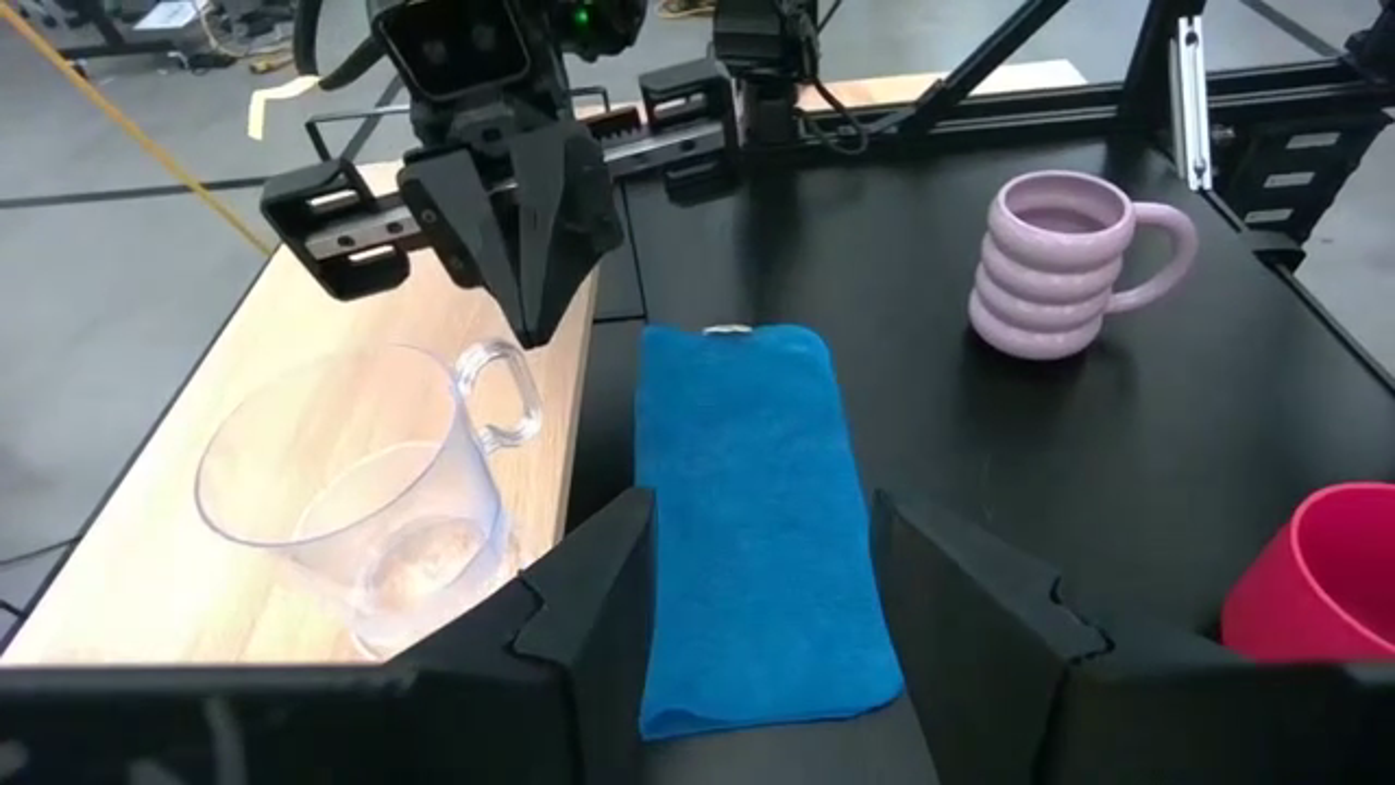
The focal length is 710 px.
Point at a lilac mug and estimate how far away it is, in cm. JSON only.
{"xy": [1029, 291], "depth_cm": 45.5}
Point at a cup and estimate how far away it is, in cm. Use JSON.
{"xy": [288, 500], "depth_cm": 20.4}
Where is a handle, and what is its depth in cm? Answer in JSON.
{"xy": [1160, 216], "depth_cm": 44.6}
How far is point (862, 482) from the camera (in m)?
0.443
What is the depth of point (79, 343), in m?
2.040
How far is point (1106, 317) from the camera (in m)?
0.522
